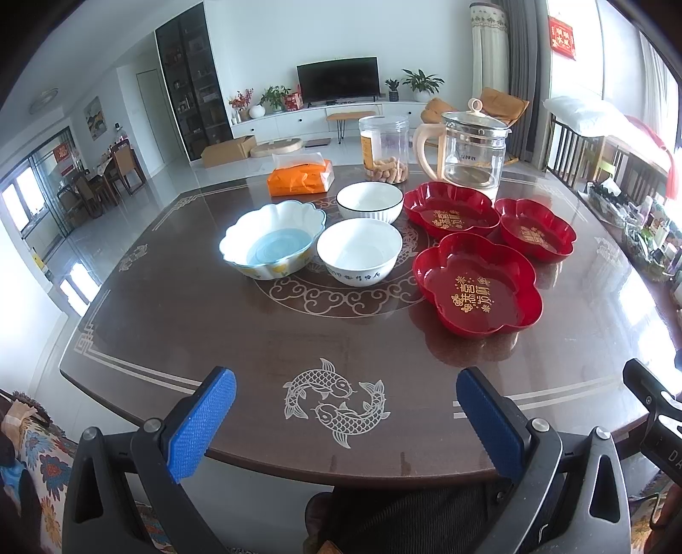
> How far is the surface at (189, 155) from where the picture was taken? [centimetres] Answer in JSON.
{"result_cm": 277.8}
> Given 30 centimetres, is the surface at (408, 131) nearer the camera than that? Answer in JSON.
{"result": false}
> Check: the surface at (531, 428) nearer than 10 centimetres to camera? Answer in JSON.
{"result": true}
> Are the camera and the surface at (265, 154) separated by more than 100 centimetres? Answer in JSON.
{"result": true}
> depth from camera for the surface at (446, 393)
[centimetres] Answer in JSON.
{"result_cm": 25.0}
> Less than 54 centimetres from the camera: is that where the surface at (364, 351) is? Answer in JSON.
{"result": true}
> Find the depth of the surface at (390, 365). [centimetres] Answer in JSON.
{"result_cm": 28.1}
